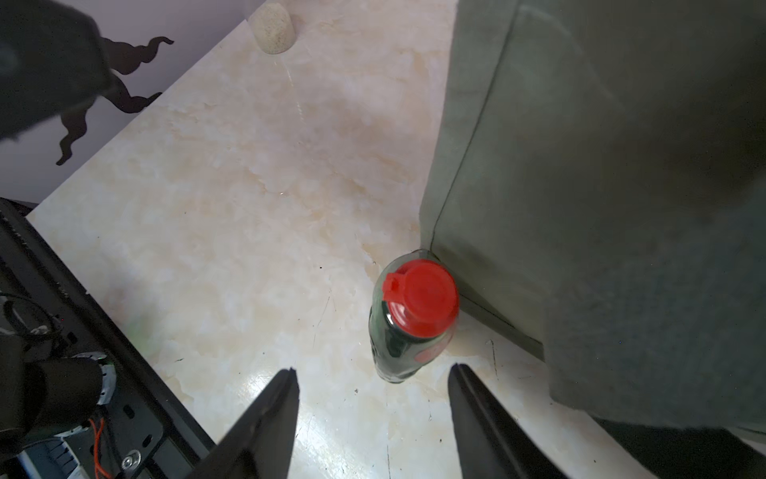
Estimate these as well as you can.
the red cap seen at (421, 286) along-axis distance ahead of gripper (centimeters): 2.0
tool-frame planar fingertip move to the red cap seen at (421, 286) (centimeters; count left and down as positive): (-1.7, -2.5)
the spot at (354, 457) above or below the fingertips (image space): below
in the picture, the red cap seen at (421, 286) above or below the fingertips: above
